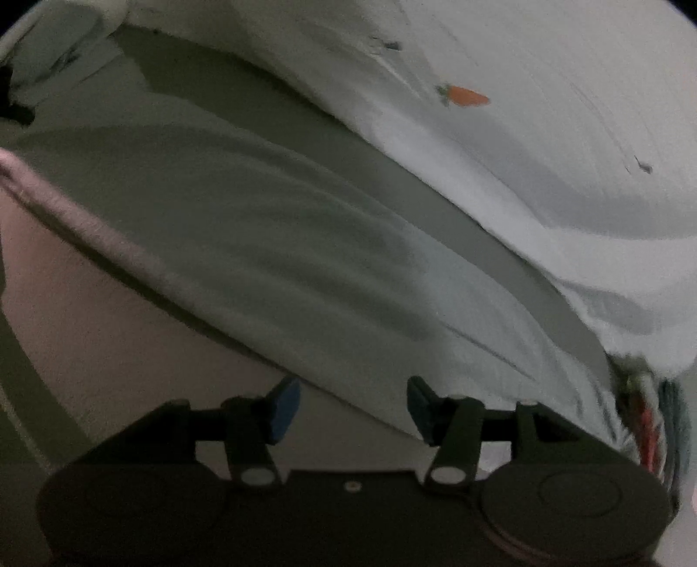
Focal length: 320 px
Out of the surface at (x=261, y=329) and the surface at (x=450, y=101), closest to the camera is the surface at (x=261, y=329).
Seen from the camera, the surface at (x=235, y=275) lies at a depth of 212 mm.
The distance of the surface at (x=320, y=179) from the surface at (x=450, y=101) is about 192 mm.
Between the surface at (x=247, y=340) and the surface at (x=384, y=42), the one closer to the camera is the surface at (x=247, y=340).
Measured in 3D, the distance from the surface at (x=335, y=157) to the surface at (x=247, y=340) is 255 mm.
The distance between the lens and the surface at (x=335, y=157) is 355 mm.
Between the surface at (x=235, y=275) and the surface at (x=384, y=42), the distance is 330 mm.
